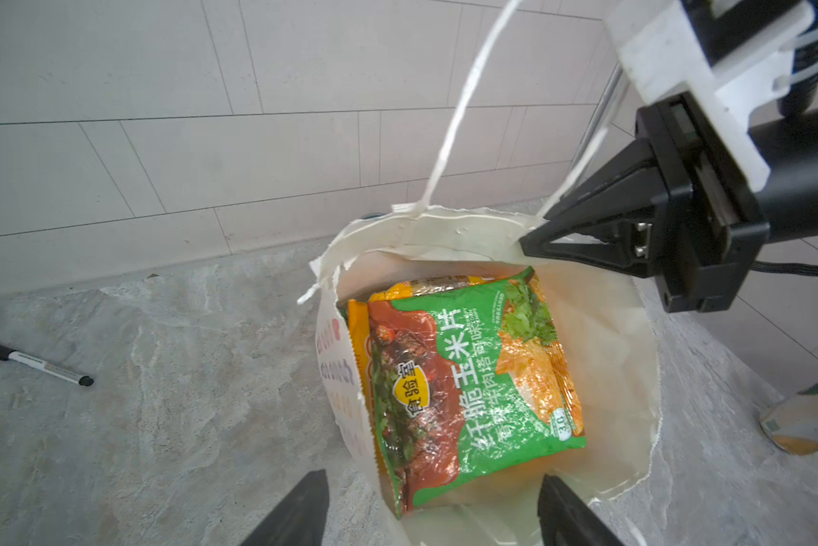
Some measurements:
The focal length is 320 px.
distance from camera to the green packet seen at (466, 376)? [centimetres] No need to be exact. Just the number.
23
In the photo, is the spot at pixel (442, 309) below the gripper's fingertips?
no
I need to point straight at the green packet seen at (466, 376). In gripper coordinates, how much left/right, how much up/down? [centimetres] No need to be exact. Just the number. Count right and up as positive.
+3, -6
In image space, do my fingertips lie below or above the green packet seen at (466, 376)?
below
